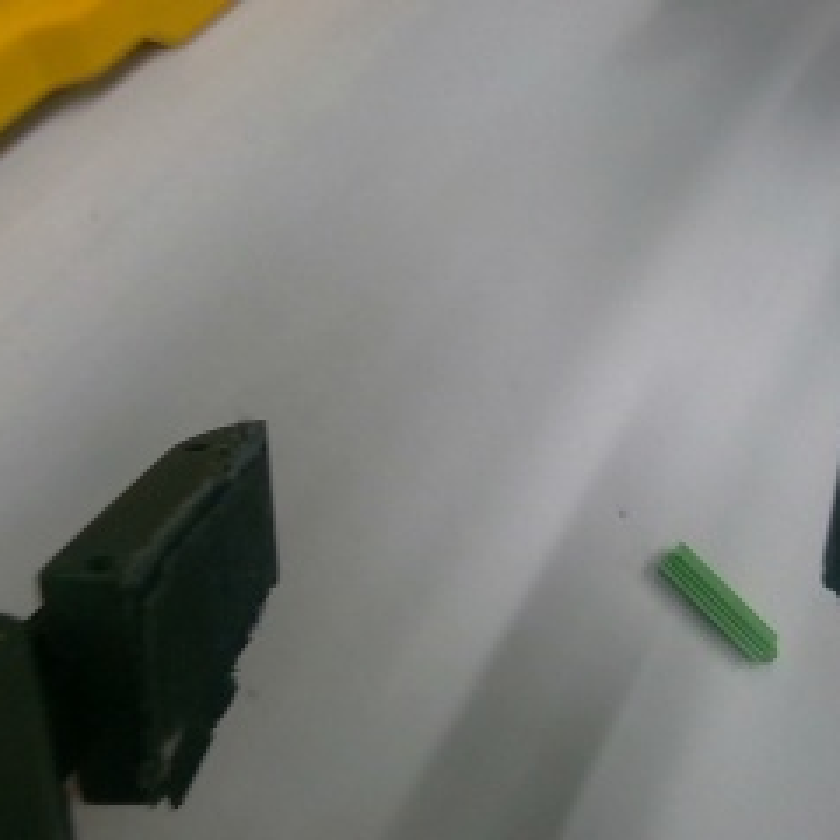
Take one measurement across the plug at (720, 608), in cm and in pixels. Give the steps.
Physical size ≈ 2.7 cm
Edge pixels: (665, 553), (771, 659)
Apparent size = √((771 - 665)² + (659 - 553)²) = 150 px
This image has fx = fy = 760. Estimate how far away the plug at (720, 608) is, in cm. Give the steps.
Depth = focal length · physical size / apparent size = 760 · 2.7 / 150 = 13.7 cm
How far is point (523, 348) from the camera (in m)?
0.162
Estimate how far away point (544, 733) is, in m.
0.131
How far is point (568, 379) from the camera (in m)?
0.160
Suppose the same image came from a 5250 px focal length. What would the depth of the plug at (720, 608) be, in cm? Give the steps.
Depth = focal length · physical size / apparent size = 5250 · 2.7 / 150 = 94.5 cm
